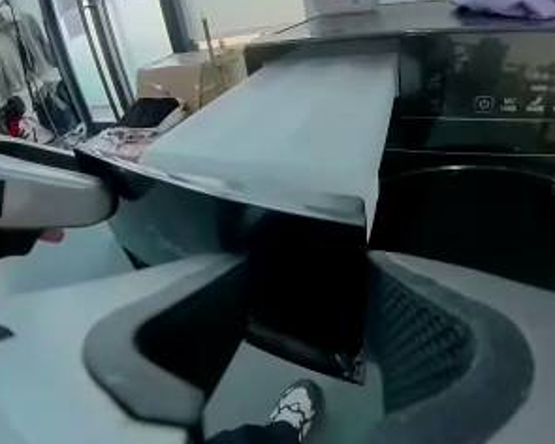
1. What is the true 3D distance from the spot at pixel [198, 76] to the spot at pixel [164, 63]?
32.9 cm
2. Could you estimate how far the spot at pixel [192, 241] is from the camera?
13.3 cm
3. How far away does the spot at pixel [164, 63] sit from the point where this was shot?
126.5 cm
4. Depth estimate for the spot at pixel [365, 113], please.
15.7 cm
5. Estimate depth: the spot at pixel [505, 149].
24.3 cm
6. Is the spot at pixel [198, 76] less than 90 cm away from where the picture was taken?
no
